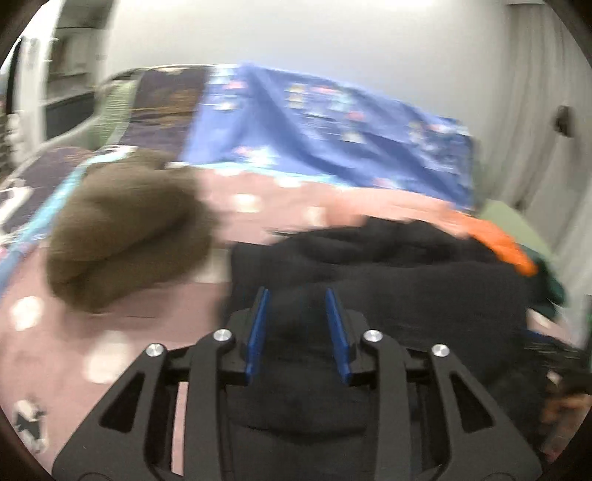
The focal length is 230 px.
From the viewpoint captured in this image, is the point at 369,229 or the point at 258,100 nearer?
the point at 369,229

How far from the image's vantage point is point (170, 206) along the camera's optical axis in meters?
0.199

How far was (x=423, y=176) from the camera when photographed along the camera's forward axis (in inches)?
37.46

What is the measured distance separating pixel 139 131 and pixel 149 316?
0.988 metres

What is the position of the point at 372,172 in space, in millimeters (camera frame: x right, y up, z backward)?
(333, 270, -924)

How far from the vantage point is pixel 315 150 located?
881mm

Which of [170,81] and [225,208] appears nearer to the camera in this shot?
[225,208]

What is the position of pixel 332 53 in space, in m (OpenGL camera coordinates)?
(0.181, 0.913, -0.867)

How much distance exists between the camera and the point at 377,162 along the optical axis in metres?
0.933

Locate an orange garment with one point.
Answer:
(500, 240)

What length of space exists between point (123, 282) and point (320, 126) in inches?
35.80

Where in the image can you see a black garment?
(389,281)

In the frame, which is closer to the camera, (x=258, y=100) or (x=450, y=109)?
(x=258, y=100)

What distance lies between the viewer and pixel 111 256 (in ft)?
0.608

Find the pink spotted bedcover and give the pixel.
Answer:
[74,355]

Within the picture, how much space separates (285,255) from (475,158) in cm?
138.8

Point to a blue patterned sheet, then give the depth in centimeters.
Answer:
[315, 125], 88.4 centimeters

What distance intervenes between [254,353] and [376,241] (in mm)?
191

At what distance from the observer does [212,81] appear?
0.798 metres

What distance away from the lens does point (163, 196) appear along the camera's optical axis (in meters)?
0.184

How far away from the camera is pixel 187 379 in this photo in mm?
63
